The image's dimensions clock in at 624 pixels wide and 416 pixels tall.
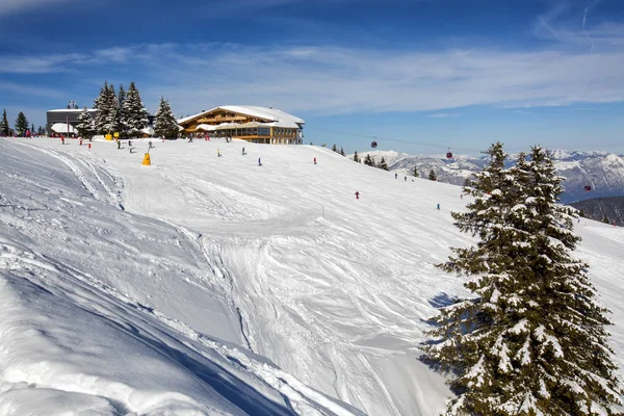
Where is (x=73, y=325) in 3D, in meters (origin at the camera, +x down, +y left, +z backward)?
(1.66, 3.38, -5.50)

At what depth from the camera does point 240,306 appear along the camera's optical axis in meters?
13.0

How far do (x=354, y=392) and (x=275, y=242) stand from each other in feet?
32.1

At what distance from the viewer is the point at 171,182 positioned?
27.9 meters

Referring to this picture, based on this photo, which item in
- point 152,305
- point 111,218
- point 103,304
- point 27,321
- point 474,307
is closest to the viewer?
point 27,321

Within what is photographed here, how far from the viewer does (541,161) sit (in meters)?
11.8

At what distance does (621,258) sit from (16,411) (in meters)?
45.3

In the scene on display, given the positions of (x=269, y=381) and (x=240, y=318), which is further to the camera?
(x=240, y=318)

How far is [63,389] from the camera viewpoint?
400cm

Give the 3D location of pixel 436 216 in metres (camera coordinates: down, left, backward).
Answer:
(0.81, -11.41, -35.62)

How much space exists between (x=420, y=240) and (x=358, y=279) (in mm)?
10666

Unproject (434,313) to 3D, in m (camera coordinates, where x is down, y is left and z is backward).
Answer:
(4.54, -5.25, -16.69)

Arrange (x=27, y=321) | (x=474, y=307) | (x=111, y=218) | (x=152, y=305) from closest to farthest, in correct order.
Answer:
(x=27, y=321) < (x=152, y=305) < (x=474, y=307) < (x=111, y=218)

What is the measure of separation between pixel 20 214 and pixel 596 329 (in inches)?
672

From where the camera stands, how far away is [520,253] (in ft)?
36.0

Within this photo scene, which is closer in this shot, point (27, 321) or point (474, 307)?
point (27, 321)

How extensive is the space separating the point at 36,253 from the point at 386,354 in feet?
33.9

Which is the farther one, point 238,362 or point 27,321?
point 238,362

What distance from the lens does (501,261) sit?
36.0ft

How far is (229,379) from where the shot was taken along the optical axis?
6.41 meters

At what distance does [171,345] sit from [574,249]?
10742 mm

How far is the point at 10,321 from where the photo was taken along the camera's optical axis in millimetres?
5195

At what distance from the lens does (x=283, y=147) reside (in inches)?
2520
